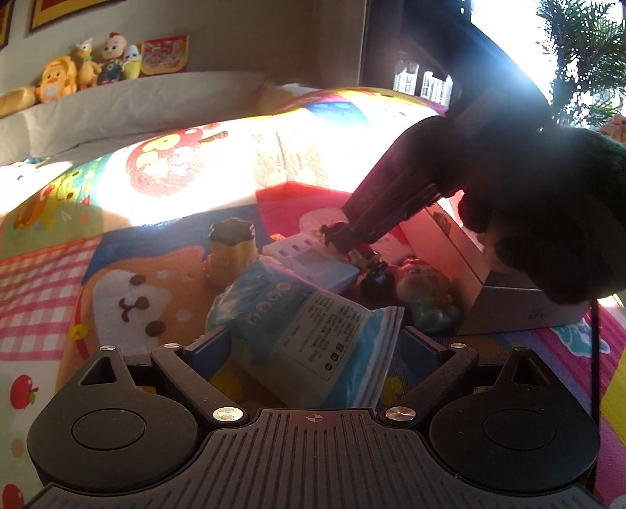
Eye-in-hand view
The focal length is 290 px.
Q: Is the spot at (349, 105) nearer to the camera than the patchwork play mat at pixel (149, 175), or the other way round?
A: The patchwork play mat at pixel (149, 175).
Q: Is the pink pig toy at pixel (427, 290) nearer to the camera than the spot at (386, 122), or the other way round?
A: The pink pig toy at pixel (427, 290).
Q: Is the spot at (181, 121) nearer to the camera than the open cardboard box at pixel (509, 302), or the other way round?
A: The open cardboard box at pixel (509, 302).
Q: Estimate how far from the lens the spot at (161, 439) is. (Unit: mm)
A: 48 mm.
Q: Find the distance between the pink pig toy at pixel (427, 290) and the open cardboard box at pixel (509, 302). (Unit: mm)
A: 70 mm.
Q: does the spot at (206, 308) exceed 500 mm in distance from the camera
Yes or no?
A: No.
